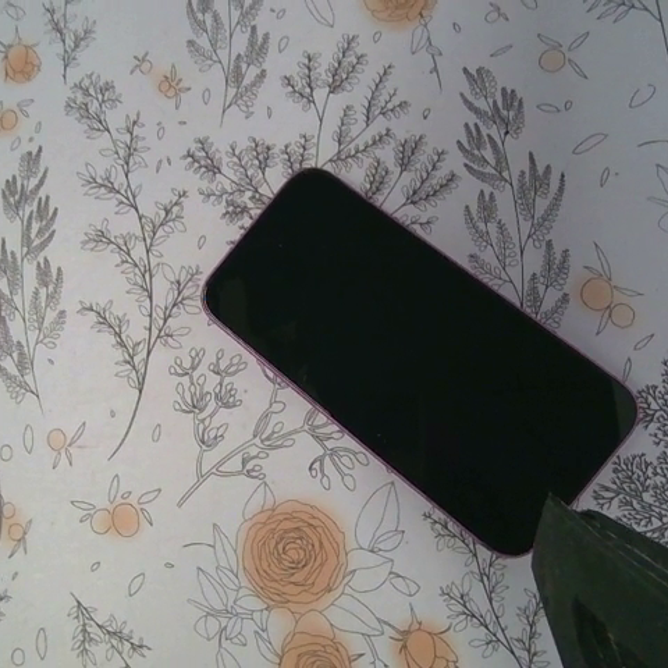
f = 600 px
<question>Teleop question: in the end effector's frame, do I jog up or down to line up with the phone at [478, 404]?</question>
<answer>Down.</answer>
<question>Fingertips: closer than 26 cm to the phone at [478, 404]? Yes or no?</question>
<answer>Yes.</answer>
